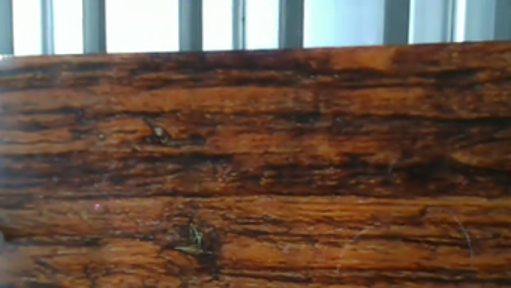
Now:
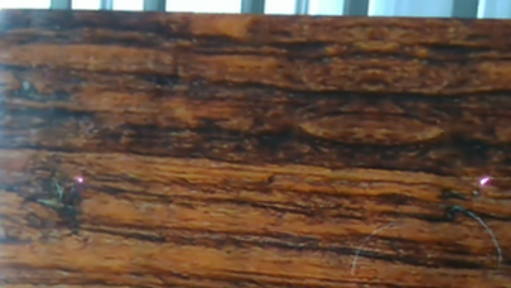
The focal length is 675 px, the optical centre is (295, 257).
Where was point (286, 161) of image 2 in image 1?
[439, 192]
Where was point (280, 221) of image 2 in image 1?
[435, 254]
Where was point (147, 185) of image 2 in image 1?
[290, 225]
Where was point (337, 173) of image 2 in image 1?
[495, 201]
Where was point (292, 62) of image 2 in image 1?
[442, 91]
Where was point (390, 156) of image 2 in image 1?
out of view
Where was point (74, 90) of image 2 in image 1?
[210, 134]
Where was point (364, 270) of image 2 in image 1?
out of view
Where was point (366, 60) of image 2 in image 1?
out of view
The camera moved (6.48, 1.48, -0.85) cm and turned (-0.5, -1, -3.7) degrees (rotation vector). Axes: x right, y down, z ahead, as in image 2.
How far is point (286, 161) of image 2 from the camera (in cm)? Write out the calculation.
In image 1: (439, 192)
Lens distortion: small
Corrected for the turn = (439, 192) rotated by (0.5, 1, 3.7) degrees = (456, 196)
Shift in x = 456 − 286 = 170 px
Pixels from centre = 456 − 295 = 161 px
Depth = (focal length × move right − pixels from centre × move ahead) / shift = (675 × 6.48 − 161 × (-0.85)) / 170 = (4374 − (-136.85)) / 170 = 4510.85 / 170 = 26.5 cm
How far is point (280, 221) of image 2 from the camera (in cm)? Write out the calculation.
In image 1: (435, 254)
Lens distortion: small
Corrected for the turn = (435, 254) rotated by (0.5, 1, 3.7) degrees = (447, 258)
Shift in x = 447 − 280 = 167 px
Pixels from centre = 447 − 295 = 152 px
Depth = (focal length × move right − pixels from centre × move ahead) / shift = (675 × 6.48 − 152 × (-0.85)) / 167 = (4374 − (-129.2)) / 167 = 4503.2 / 167 = 27.0 cm
